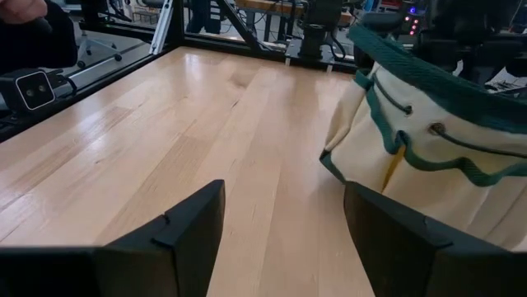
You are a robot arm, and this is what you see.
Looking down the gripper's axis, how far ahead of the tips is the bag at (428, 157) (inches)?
I'd say 3 in.
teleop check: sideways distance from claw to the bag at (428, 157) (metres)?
Something like 0.11 m right.
